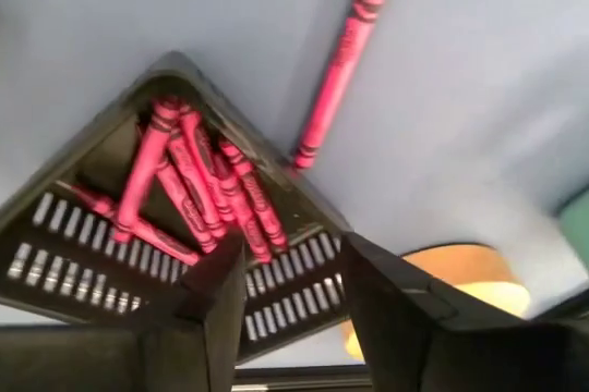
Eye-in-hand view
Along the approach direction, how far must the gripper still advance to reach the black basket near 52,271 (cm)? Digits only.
3.0
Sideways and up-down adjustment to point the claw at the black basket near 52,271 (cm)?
left by 9.6, down by 2.6
